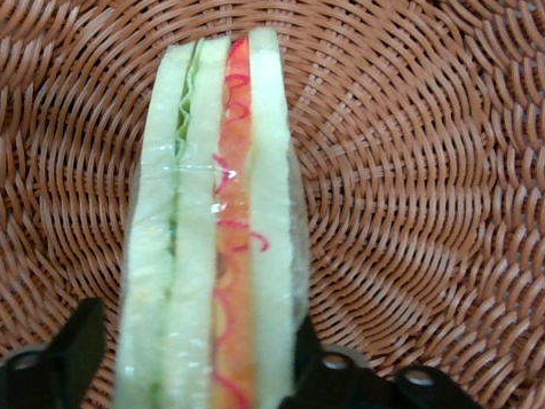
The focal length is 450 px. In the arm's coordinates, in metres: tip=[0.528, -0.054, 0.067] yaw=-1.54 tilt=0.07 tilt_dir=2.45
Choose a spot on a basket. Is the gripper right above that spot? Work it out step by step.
Basket: at (429, 13)
Where the gripper would land: (195, 316)
Gap right in the image ≈ 0.096 m
Gap up in the image ≈ 0.112 m
Image right, in the arm's axes = (cos(yaw), sin(yaw)) = (cos(-1.54), sin(-1.54)) = (0.031, -1.000)
Image up, in the arm's axes = (-sin(yaw), cos(yaw)) = (1.000, 0.031)
Move = gap right · image right + gap up · image up = 0.096 · (0.031, -1.000) + 0.112 · (1.000, 0.031) = (0.115, -0.093) m
Goal = tip + move = (0.528, -0.054) + (0.115, -0.093) = (0.643, -0.147) m
Length of the move = √(0.115² + (-0.093)²) = 0.148 m
Lined up (within 0.02 m)? 0.148 ≥ 0.02, so no
